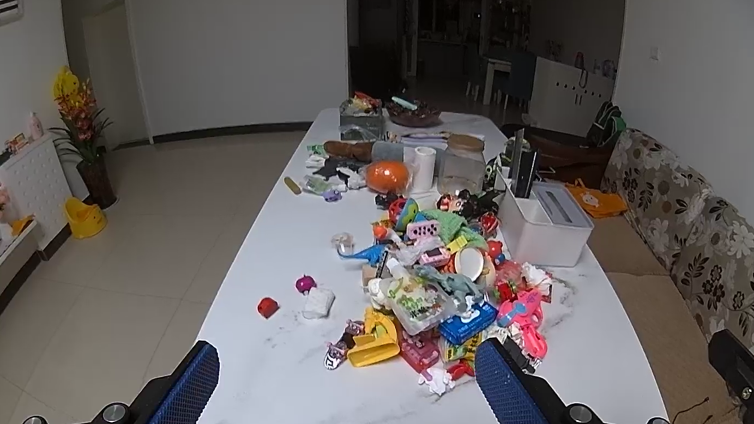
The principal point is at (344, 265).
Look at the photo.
Question: Camera-frame coordinates of the paper roll (x right, y down, z forward), in centimetres?
Answer: (18.5, -21.3, 79.8)

Question: Where would the crumpled white tissue be in the camera's coordinate system (x right, y down, z forward)? Give x, y, z in centimetres.
Answer: (-4.7, 8.0, 52.5)

Question: Determine the 3D coordinates of the orange ball in the camera frame, defined as x right, y down, z forward, and express them in centimetres.
Answer: (8.9, -18.5, 77.5)

